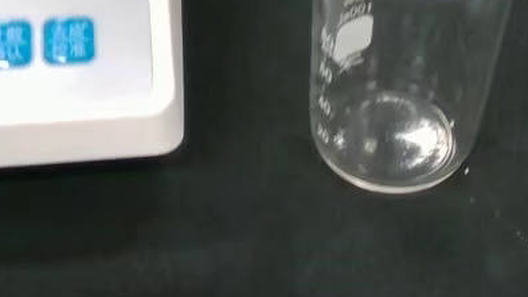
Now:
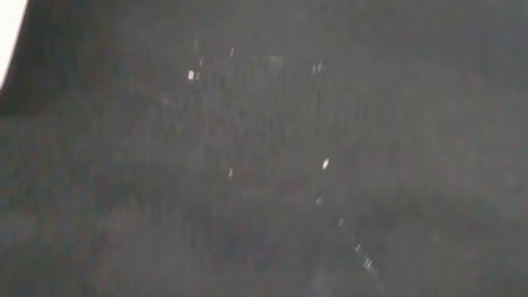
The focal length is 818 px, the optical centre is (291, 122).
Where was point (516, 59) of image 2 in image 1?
out of view
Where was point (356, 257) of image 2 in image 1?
[520, 240]
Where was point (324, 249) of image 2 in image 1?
[488, 237]
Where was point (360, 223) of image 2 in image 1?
[514, 212]
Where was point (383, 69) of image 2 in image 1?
[494, 83]
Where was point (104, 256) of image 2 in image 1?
[299, 269]
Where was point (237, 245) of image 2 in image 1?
[411, 245]
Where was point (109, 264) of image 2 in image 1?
[306, 275]
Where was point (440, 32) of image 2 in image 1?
out of view
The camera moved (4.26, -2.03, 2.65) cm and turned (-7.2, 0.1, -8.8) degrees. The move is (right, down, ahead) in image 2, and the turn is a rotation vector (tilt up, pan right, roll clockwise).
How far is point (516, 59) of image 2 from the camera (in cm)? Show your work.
Same point in image 1: out of view, so can't triangulate
Estimated depth ~ 24.7 cm
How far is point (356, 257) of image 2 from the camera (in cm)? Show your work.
Same point in image 1: (520, 240)
Lens distortion: small
With the camera's turn undone = (520, 240) rotated by (7.2, -0.1, 8.8) degrees = (503, 170)
Shift in x = 503 - 356 = 147 px
Pixels from centre = 503 - 291 = 212 px
Depth = (focal length * move right - pixels from centre * move ahead) / shift = (818 * 4.26 - 212 * 2.65) / 147 = (3484.68 - 561.8) / 147 = 2922.88 / 147 = 19.9 cm
